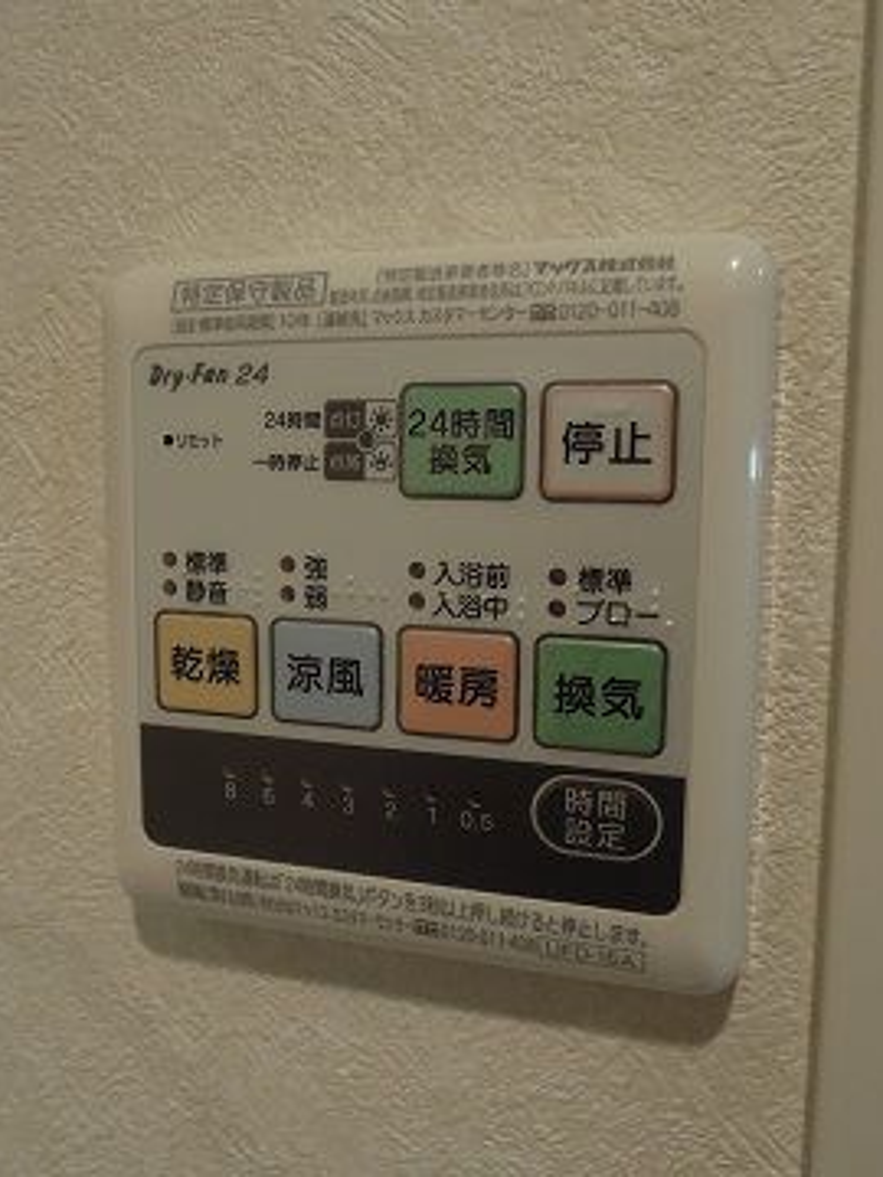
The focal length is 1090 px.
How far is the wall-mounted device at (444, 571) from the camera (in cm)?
18.8
